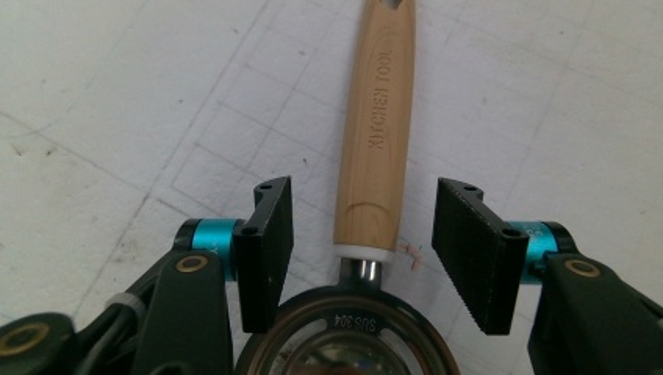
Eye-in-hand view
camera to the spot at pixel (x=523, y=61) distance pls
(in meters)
0.14 meters
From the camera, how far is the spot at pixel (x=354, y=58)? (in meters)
0.13 meters
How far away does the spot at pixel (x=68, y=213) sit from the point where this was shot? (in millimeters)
130 millimeters
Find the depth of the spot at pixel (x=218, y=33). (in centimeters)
14 centimeters
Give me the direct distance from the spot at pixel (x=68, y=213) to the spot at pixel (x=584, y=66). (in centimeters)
21 centimeters
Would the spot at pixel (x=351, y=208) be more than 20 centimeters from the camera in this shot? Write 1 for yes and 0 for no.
0
